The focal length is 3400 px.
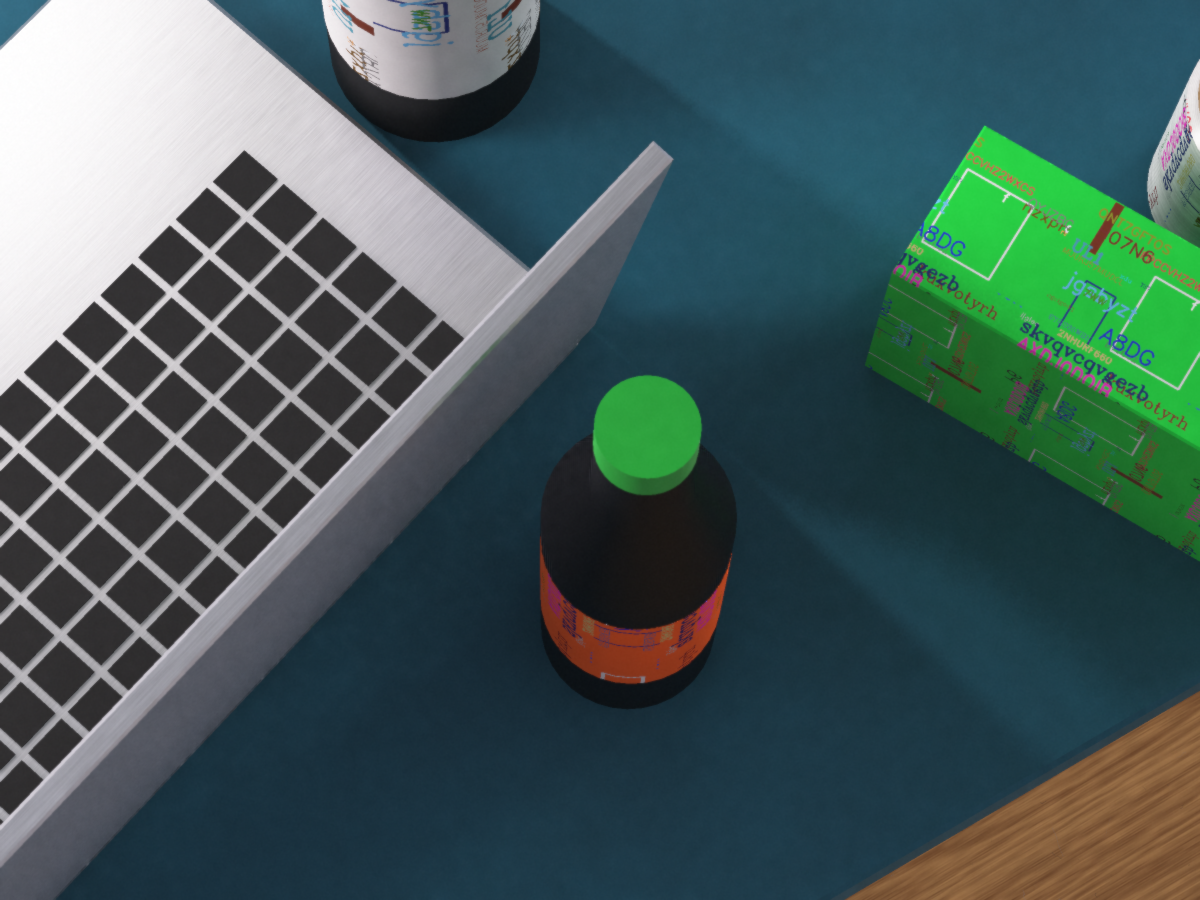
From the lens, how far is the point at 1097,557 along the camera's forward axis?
117.8 centimetres

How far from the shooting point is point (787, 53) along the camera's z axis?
1230 mm

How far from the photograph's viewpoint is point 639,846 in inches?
45.12

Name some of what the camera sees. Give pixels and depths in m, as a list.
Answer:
- bottle (635, 549): 1.001 m

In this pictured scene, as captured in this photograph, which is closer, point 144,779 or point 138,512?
point 144,779

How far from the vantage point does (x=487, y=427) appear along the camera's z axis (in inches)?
45.09

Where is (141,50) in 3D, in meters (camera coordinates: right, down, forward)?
(-0.164, -0.143, 1.213)

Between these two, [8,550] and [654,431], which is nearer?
[654,431]

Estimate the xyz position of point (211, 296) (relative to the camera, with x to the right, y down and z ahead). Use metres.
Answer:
(-0.136, -0.054, 1.186)

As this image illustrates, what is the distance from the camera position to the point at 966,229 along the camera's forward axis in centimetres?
110.6

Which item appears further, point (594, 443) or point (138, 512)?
point (138, 512)

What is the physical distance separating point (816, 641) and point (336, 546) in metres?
0.212

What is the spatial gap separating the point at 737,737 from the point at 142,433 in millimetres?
230

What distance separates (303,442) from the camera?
1.171 m

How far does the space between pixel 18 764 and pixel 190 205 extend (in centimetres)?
20.6

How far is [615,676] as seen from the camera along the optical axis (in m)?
1.113

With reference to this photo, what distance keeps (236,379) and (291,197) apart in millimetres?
69

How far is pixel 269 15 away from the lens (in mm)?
1231
